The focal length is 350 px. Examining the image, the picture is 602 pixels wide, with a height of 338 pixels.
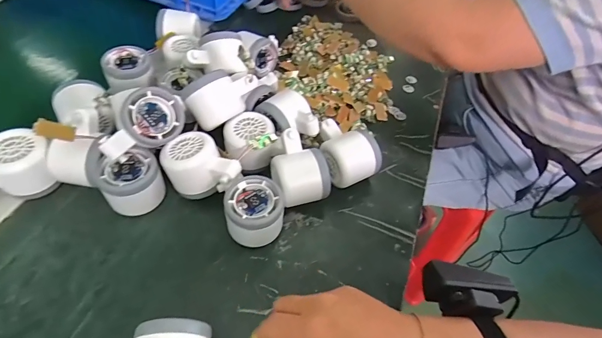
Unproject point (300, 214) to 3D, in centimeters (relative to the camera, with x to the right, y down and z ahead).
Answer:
(-0.1, 5.2, 39.6)

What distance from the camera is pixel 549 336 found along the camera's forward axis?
0.28 metres

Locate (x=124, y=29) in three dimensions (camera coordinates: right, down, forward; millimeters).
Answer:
(-366, -290, 722)

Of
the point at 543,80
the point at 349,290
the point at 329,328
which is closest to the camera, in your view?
the point at 329,328

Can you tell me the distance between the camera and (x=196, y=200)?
0.39 m

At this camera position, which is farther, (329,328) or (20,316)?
(20,316)

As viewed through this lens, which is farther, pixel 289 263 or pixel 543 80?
pixel 543 80

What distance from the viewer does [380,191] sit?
0.42 meters

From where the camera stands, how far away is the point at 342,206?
41.1cm

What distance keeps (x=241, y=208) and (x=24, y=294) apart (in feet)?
0.69

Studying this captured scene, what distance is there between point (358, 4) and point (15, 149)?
1.491 ft

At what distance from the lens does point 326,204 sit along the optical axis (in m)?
0.41

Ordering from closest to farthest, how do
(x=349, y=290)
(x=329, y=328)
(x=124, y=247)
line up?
(x=329, y=328), (x=349, y=290), (x=124, y=247)

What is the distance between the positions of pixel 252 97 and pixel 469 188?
0.47 metres

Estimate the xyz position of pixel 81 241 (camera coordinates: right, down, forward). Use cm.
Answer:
(-22.3, 7.4, 35.4)

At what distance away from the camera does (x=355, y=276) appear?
357 mm

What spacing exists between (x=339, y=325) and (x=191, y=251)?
7.08 inches

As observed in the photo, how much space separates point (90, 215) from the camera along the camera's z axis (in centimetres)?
37.0

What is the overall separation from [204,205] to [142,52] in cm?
23.4

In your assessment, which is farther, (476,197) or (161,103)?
(476,197)

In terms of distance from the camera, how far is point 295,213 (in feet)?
1.30

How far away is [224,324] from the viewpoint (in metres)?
0.32

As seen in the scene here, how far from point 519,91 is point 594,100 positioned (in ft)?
0.32
